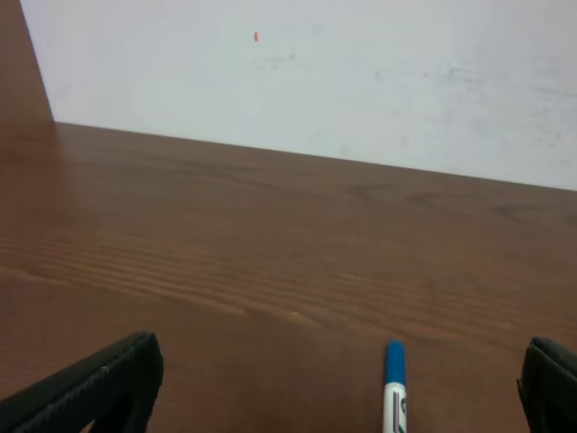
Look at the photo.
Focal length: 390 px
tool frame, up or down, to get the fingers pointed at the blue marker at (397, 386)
Down
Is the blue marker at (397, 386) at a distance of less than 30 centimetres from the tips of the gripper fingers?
Yep
